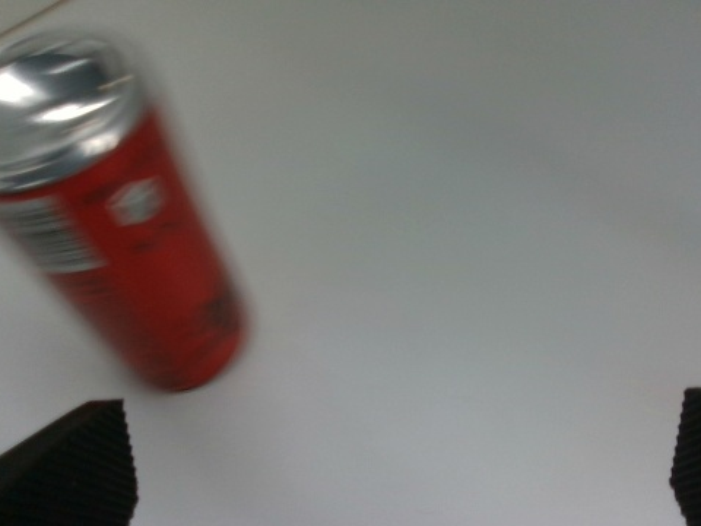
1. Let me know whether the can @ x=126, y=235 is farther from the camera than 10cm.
Yes
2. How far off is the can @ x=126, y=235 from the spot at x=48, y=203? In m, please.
Around 0.026m.
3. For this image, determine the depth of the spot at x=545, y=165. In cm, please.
The camera is 34.3cm from the spot at x=545, y=165.
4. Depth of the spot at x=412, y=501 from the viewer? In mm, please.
Roughly 252mm.
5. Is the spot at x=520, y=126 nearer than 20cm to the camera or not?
No
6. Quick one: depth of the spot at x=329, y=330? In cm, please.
Looks like 29.2cm.
